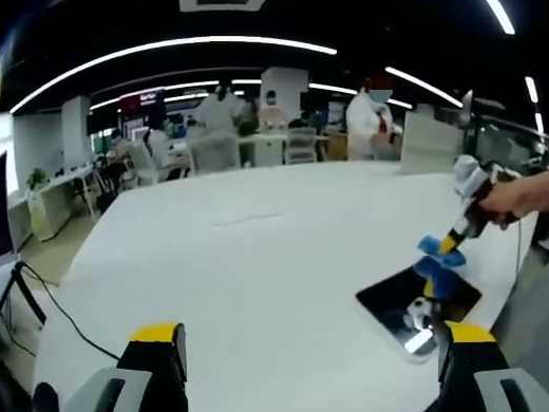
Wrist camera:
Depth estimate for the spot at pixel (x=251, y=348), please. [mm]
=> The spot at pixel (x=251, y=348) sits about 253 mm away.
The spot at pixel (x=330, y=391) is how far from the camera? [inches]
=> 7.2 in.
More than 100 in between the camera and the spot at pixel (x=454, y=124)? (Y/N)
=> Y.
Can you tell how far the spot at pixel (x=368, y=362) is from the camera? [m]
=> Roughly 0.212 m.
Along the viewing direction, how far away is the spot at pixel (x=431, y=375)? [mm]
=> 167 mm from the camera.
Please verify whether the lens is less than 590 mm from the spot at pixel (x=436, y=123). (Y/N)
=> N.
